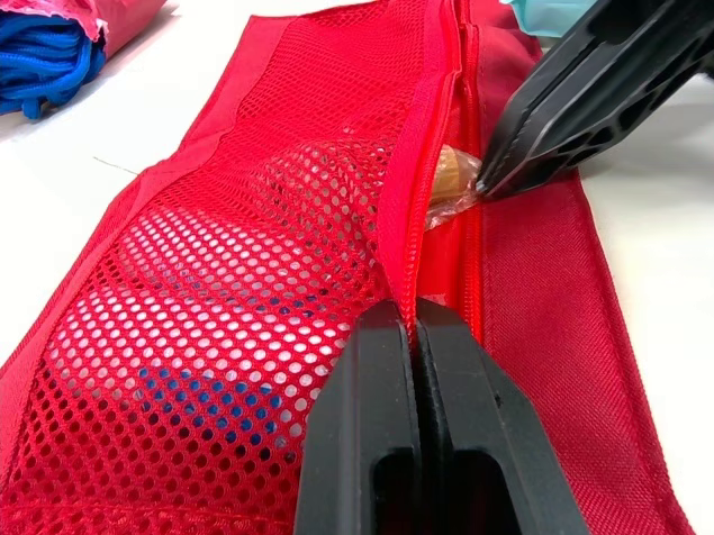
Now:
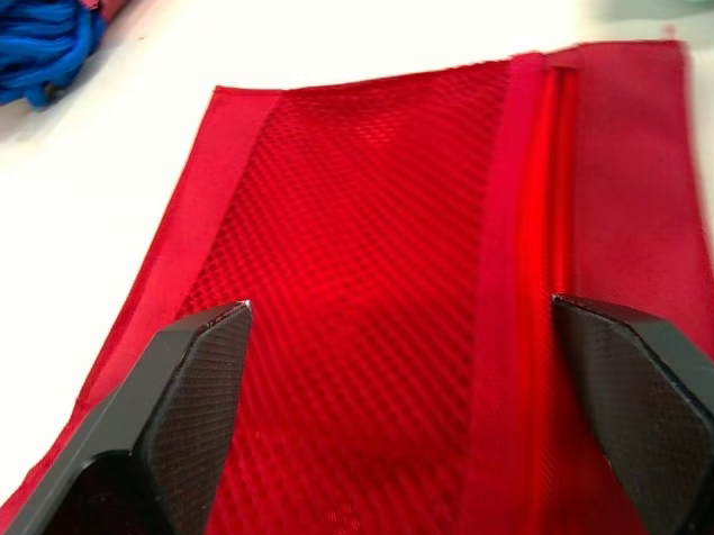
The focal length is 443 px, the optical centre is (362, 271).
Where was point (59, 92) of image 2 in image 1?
[52, 109]
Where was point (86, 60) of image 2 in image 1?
[81, 86]
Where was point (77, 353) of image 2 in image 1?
[29, 292]
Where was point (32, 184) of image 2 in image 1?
[14, 175]
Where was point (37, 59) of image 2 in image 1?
[38, 76]
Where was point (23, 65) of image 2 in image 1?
[24, 81]
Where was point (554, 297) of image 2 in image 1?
moved
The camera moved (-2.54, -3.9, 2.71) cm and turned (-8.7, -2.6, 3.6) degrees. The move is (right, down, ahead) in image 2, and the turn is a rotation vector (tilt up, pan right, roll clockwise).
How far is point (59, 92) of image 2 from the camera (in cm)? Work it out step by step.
Same point in image 1: (52, 109)
Lens distortion: too large to triangulate
Estimated depth ~ 30.3 cm
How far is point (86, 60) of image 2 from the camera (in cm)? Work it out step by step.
Same point in image 1: (81, 86)
Lens distortion: too large to triangulate
Estimated depth ~ 32.0 cm
